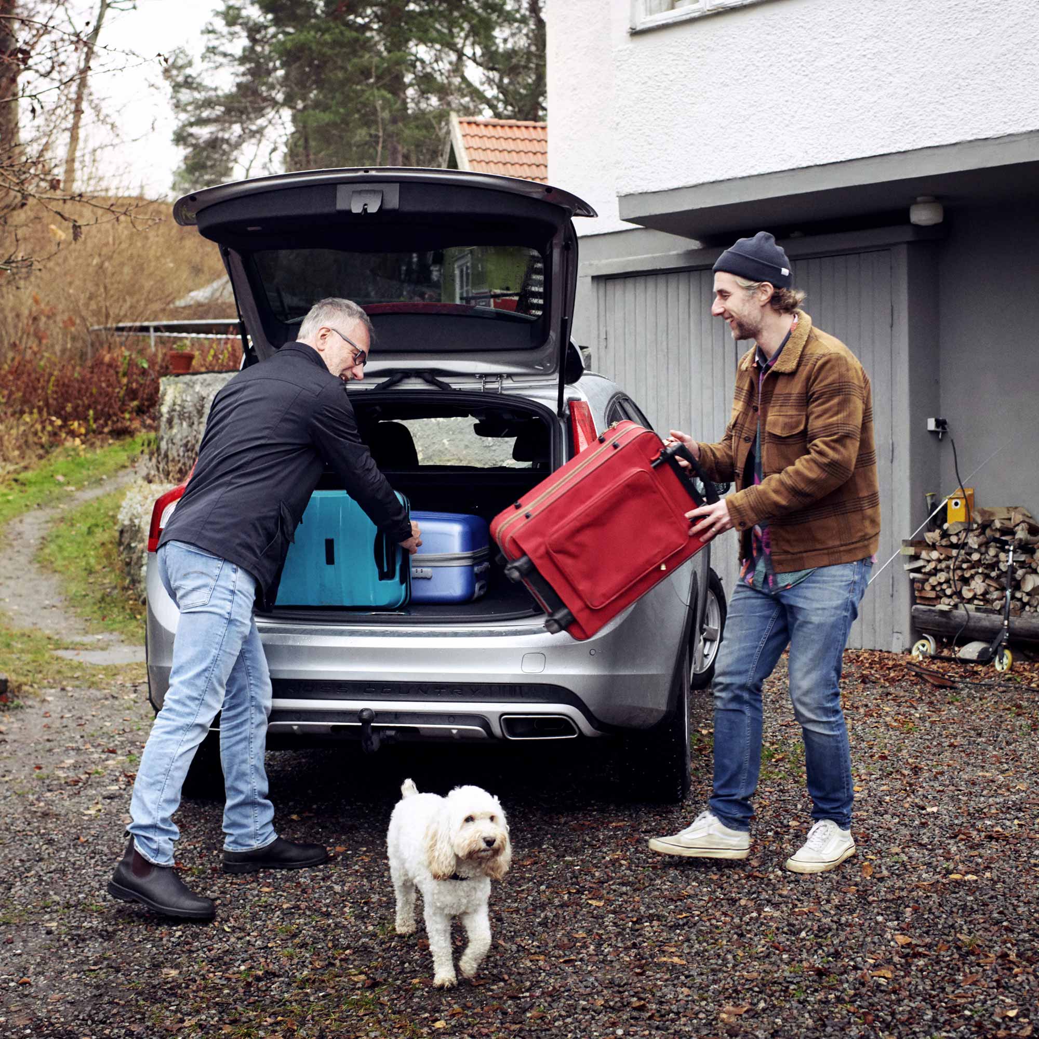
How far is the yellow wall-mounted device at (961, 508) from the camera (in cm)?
807.0
